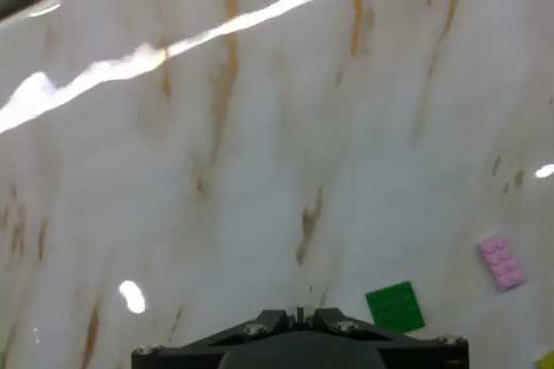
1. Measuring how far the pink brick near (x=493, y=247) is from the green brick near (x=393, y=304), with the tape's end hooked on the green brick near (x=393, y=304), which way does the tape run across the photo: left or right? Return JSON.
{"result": "right"}
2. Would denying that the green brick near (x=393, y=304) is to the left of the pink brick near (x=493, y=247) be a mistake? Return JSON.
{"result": "yes"}
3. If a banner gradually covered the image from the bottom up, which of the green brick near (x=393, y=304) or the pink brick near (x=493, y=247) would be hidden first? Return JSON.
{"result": "the green brick"}
